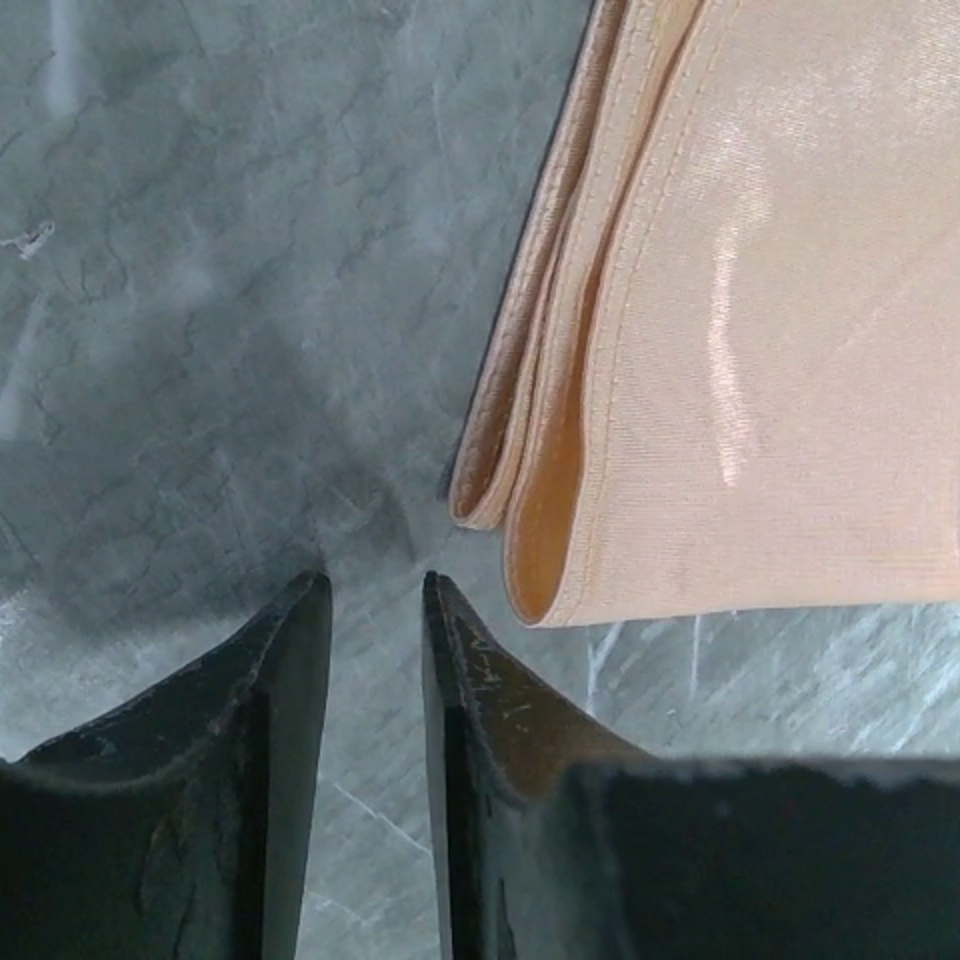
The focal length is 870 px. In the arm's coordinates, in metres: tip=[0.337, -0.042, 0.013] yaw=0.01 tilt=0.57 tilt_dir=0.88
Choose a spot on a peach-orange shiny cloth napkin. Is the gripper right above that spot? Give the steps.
Peach-orange shiny cloth napkin: pixel (873, 369)
Going straight down, the gripper lands at: (360, 568)
Error right in the picture: about 0.113 m
Error up in the picture: about 0.026 m
Picture right, in the arm's axes = (cos(yaw), sin(yaw)) = (cos(0.01), sin(0.01)) = (1.000, 0.010)
Picture up, in the arm's axes = (-sin(yaw), cos(yaw)) = (-0.010, 1.000)
Move = error right * picture right + error up * picture up = 0.113 * (1.000, 0.010) + 0.026 * (-0.010, 1.000) = (0.113, 0.027) m
Target = tip + move = (0.337, -0.042) + (0.113, 0.027) = (0.450, -0.015) m
Distance to move = sqrt(0.113^2 + 0.027^2) = 0.116 m
Lined up (within 0.02 m)? 0.116 >= 0.02, so no
